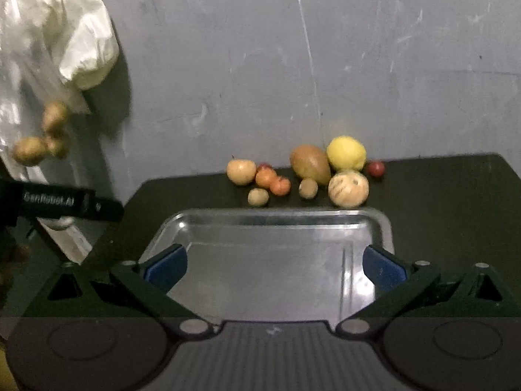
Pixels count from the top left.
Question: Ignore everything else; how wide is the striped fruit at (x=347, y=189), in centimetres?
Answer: Around 5 cm, I'd say.

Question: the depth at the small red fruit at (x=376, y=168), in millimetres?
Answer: Roughly 374 mm.

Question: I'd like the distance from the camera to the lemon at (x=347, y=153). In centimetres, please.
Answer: Depth: 38 cm.

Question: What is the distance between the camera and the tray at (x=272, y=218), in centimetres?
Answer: Roughly 35 cm.

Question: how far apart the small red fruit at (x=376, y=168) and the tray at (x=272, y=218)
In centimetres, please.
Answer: Close to 17 cm.

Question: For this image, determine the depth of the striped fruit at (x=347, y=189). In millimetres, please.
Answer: Looks like 325 mm.

